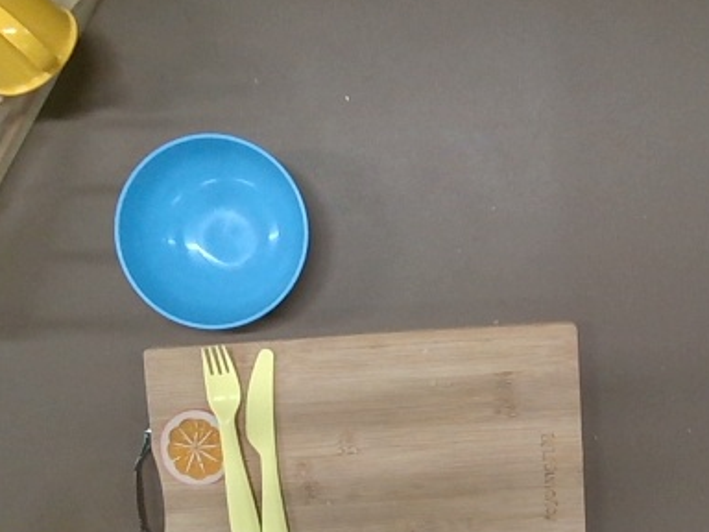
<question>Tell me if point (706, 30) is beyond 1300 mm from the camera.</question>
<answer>no</answer>
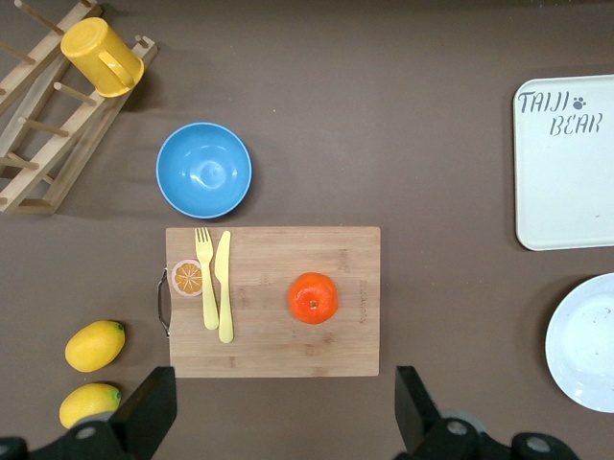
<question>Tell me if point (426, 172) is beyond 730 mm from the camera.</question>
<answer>no</answer>
